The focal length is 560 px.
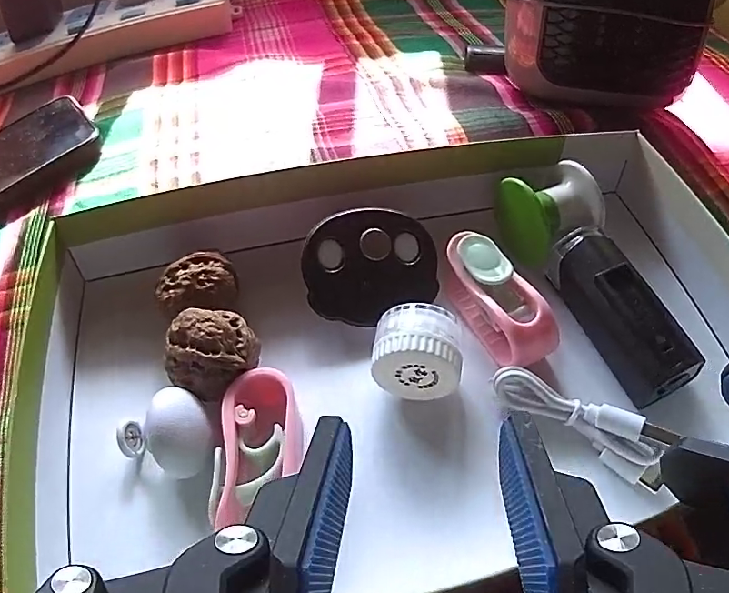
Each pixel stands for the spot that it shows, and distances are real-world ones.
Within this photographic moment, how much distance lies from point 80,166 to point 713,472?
0.29 metres

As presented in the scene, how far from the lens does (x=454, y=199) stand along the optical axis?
21.9 cm

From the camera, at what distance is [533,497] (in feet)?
0.29

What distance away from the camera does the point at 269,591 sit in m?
0.07

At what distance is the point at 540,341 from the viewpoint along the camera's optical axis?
0.550ft

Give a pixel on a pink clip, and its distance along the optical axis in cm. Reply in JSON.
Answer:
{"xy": [499, 293], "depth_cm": 17.8}

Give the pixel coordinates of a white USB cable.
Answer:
(582, 413)

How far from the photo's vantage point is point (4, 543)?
106 mm

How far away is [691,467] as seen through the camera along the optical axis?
0.346 feet

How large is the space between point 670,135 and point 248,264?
0.23 meters

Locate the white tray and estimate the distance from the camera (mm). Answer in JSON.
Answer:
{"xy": [60, 398], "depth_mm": 164}

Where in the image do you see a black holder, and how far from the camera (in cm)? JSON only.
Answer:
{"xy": [626, 322], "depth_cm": 16.7}

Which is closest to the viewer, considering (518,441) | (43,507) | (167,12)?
(518,441)

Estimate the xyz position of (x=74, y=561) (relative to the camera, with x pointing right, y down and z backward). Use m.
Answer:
(-0.087, 0.077, -0.136)

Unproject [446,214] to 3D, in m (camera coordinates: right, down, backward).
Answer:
(0.033, -0.033, -0.223)

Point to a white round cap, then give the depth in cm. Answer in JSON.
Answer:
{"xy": [416, 349], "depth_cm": 15.3}

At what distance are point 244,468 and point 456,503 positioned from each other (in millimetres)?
60

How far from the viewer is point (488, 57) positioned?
310 mm

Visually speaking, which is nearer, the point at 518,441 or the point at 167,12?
the point at 518,441

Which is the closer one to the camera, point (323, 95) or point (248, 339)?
point (248, 339)

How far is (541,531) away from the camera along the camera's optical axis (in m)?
0.08

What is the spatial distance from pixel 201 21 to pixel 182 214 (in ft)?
0.72
